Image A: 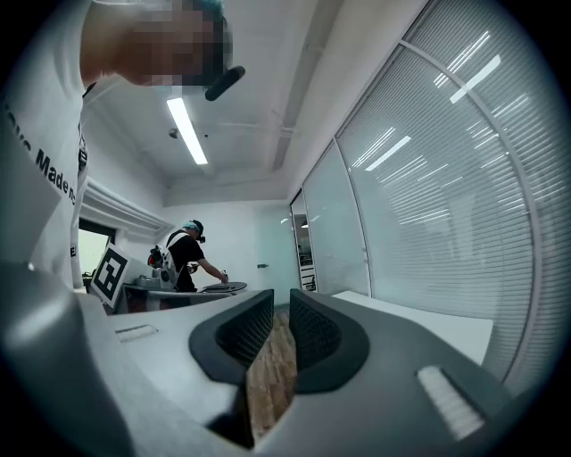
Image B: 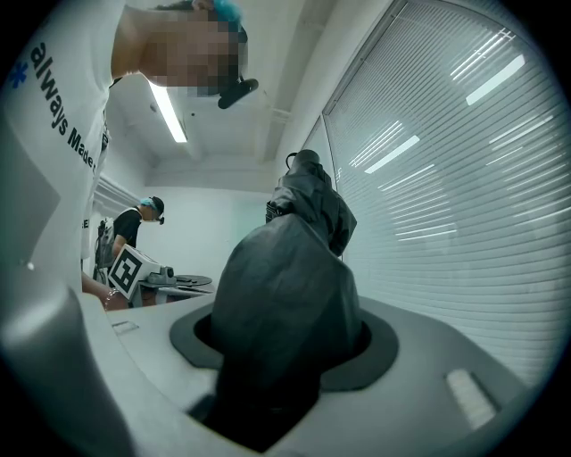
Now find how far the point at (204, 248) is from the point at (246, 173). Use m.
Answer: 2.02
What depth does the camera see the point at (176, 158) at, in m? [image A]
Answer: 2.51
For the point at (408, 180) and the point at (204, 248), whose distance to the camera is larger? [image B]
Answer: point at (204, 248)
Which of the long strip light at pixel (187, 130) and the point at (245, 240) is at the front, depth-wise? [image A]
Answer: long strip light at pixel (187, 130)
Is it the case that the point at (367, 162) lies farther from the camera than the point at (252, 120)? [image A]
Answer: no
